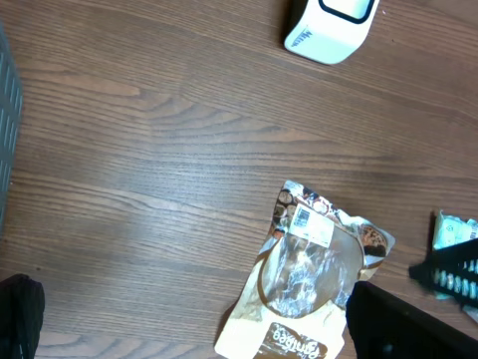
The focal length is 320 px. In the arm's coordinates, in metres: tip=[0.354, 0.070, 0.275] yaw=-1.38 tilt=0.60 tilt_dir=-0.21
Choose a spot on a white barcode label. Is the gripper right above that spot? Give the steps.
White barcode label: pixel (312, 227)
Where the gripper would land: (127, 232)
Gap right in the image ≈ 0.240 m
Gap up in the image ≈ 0.004 m
Image right, in the arm's axes = (cos(yaw), sin(yaw)) = (cos(-1.38), sin(-1.38)) = (0.190, -0.982)
Image up, in the arm's axes = (-sin(yaw), cos(yaw)) = (0.982, 0.190)
Move = gap right × image right + gap up × image up = 0.240 × (0.190, -0.982) + 0.004 × (0.982, 0.190) = (0.050, -0.235) m
New position = tip + move = (0.354, 0.070) + (0.050, -0.235) = (0.404, -0.165) m
Length of the move = √(0.050² + (-0.235)²) = 0.240 m
Lined up (within 0.02 m)? 0.240 ≥ 0.02, so no
